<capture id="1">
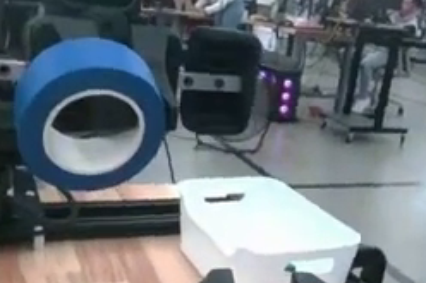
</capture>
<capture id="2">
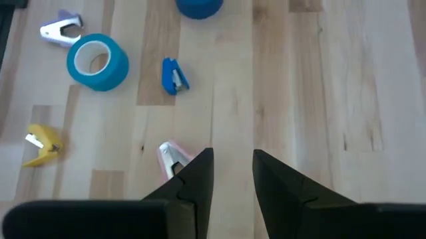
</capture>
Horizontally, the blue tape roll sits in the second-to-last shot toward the left.
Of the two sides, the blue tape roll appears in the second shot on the left.
